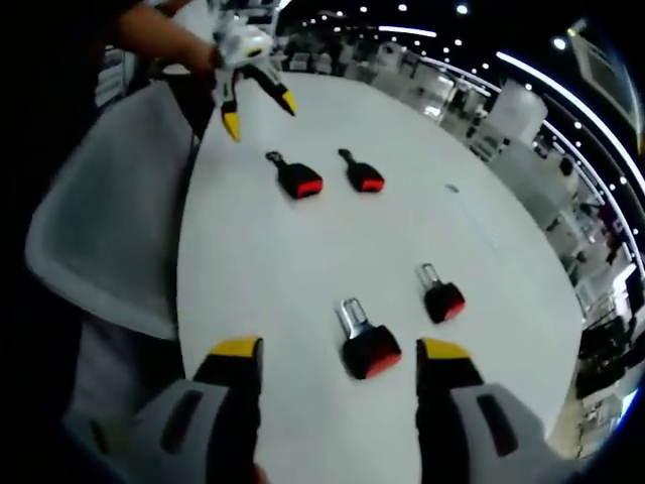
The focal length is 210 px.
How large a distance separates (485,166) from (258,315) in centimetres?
110.9

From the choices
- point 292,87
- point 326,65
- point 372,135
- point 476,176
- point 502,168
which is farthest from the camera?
point 326,65

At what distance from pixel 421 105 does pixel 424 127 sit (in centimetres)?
501.3

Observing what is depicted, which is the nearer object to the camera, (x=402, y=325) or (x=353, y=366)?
(x=353, y=366)

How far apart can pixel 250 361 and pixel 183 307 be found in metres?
0.168

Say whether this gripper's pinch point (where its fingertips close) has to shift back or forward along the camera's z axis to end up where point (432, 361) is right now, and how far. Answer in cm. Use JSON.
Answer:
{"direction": "back", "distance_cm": 4.5}

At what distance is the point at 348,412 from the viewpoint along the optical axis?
0.162m

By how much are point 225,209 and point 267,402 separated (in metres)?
0.255

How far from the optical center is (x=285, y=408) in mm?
154

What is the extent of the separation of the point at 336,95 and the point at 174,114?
814mm

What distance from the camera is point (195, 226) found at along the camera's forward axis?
0.251m

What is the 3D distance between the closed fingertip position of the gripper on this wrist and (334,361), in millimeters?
88

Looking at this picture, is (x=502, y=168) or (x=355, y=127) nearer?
(x=355, y=127)

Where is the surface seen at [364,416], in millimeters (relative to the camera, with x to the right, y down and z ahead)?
(35, 172, 161)

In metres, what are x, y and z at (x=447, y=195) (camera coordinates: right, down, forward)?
(0.289, -0.125, 0.453)

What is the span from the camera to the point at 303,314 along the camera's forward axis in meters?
0.218

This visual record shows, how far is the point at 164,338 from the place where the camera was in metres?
0.159

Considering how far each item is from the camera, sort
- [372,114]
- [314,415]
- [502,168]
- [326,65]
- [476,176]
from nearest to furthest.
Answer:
[314,415] < [476,176] < [372,114] < [502,168] < [326,65]

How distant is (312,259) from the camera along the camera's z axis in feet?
0.861

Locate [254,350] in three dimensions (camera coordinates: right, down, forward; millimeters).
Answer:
(-35, 48, 86)

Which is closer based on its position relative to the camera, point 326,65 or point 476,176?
point 476,176

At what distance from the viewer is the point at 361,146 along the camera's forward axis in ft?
1.615

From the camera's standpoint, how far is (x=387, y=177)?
42.4cm

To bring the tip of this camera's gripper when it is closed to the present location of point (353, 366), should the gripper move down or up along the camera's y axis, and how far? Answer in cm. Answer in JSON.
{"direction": "down", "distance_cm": 5.5}

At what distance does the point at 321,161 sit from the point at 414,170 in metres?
0.243

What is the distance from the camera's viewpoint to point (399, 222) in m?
0.343

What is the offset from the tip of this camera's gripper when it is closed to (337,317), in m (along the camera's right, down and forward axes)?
(0.004, 0.016, 0.099)
